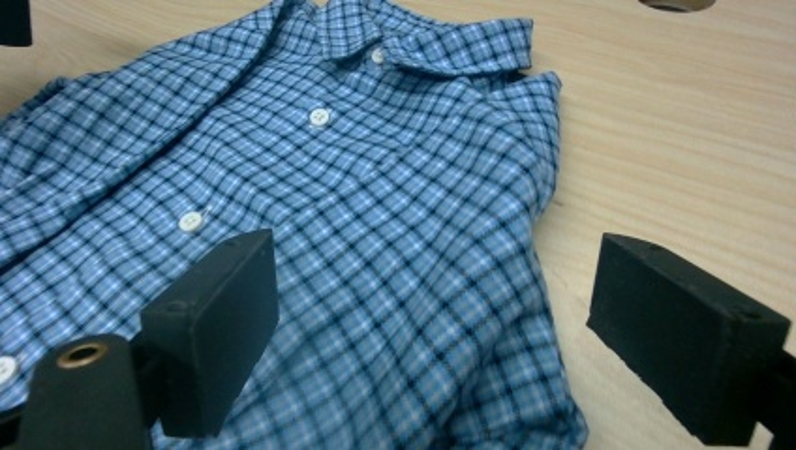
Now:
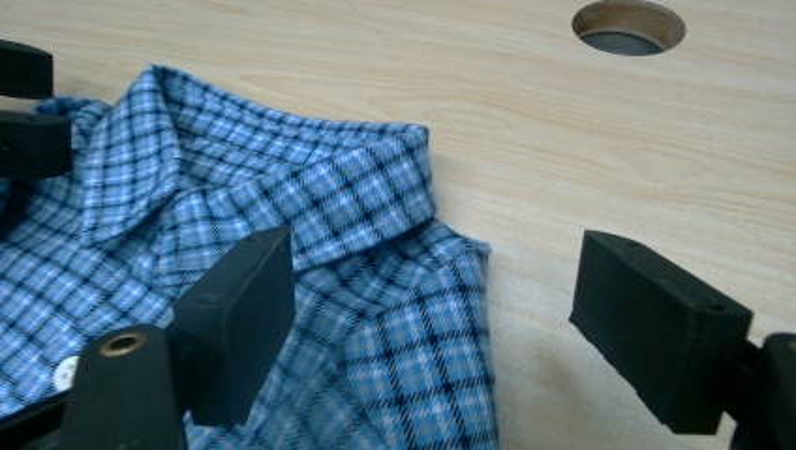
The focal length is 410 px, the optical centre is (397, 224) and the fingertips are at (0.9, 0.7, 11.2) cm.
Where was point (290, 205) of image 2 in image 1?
[451, 45]
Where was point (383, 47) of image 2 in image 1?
out of view
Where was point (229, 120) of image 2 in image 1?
[398, 19]
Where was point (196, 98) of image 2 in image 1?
[375, 5]
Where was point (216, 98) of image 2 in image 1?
[389, 6]
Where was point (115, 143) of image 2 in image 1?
[332, 18]
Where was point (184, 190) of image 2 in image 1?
[387, 35]
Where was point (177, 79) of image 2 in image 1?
out of view
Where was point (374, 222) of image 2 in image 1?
[498, 60]
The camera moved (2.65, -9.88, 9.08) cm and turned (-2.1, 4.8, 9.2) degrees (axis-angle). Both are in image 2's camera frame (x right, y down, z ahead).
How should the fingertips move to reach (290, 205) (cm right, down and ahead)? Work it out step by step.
Match in image 1: (451, 45)
Lens distortion: small
Without the rotation = (451, 45) rotated by (2.1, -4.8, -9.2) degrees = (386, 24)
Parallax in y = 24 - 205 = -181 px
Pixels from centre = 24 - 224 = -200 px
Depth = (focal length * move down - pixels from centre * move ahead) / parallax = (410 * (-9.88) - (-200) * 9.08) / (-181) = (-4050.8 - (-1816)) / (-181) = -2234.8 / (-181) = 12.3 cm
Right of the camera = (x - centre x) * depth / focal length = (290 - 397) * 12.3 / 410 = -3.2 cm
Down from the camera = (y - centre y) * depth / focal length = (205 - 224) * 12.3 / 410 = -0.6 cm
From the fingertips = (right, down, depth) - fingertips = (-3.2, -0.6, 12.3) - (0.9, 0.7, 11.2) = (-4.1, -1.3, 1.1) cm
Is that point where the fingertips would close? maybe
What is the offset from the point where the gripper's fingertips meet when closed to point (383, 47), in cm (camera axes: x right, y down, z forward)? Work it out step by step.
Match in image 1: out of view, so can't triangulate
Estimated depth ≈ 20.7 cm
Right of the camera = (x - centre x) * depth / focal length = (383 - 397) * 20.7 / 410 = -0.7 cm
Down from the camera = (y - centre y) * depth / focal length = (47 - 224) * 20.7 / 410 = -8.9 cm
From the fingertips = (right, down, depth) - fingertips = (-0.7, -8.9, 20.7) - (0.9, 0.7, 11.2) = (-1.6, -9.6, 9.5) cm
Is that point where the fingertips would close? no
